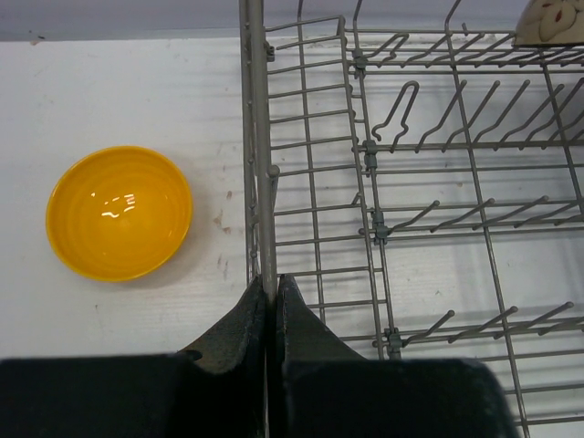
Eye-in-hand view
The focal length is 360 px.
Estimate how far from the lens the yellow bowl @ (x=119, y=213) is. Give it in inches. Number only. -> 13.7
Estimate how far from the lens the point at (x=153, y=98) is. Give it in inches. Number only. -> 15.5
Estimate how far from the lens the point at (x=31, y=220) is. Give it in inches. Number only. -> 13.8
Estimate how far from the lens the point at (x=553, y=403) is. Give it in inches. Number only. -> 13.0
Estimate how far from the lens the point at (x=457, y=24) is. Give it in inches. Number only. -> 16.8
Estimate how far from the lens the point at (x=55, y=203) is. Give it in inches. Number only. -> 12.6
